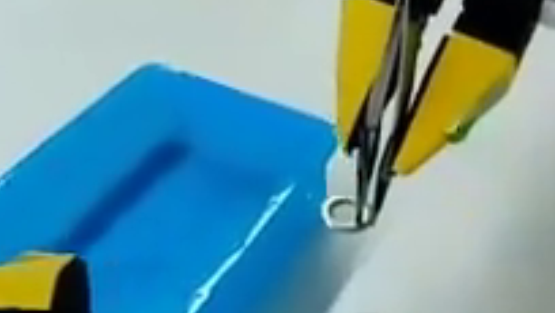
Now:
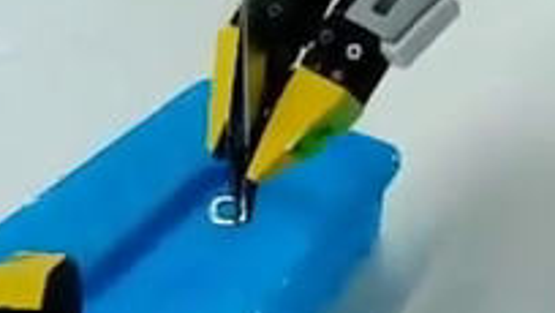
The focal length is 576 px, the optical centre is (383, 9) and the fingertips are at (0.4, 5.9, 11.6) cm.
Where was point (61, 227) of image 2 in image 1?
[16, 215]
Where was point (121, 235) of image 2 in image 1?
[75, 221]
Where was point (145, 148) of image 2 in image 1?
[93, 134]
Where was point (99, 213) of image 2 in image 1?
[51, 200]
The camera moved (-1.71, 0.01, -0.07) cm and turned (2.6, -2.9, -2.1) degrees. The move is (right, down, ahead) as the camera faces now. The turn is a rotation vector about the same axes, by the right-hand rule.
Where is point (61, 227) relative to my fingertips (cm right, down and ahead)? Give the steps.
Same point in image 1: (16, 215)
Lens distortion: too large to triangulate
Depth ≈ 21.7 cm
Right of the camera ≈ -14.5 cm
Down from the camera ≈ 9.8 cm
Offset = (right, down, depth) − fingertips = (-14.5, 9.8, 21.7) − (0.4, 5.9, 11.6) = (-14.9, 3.9, 10.1) cm
Would closing now pinch that exact spot? no
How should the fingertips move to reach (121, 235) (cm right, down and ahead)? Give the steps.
Same point in image 1: (75, 221)
Lens distortion: too large to triangulate
Depth ≈ 25.0 cm
Right of the camera ≈ -13.1 cm
Down from the camera ≈ 11.3 cm
Offset = (right, down, depth) − fingertips = (-13.1, 11.3, 25.0) − (0.4, 5.9, 11.6) = (-13.5, 5.4, 13.4) cm
Would closing now pinch that exact spot? no
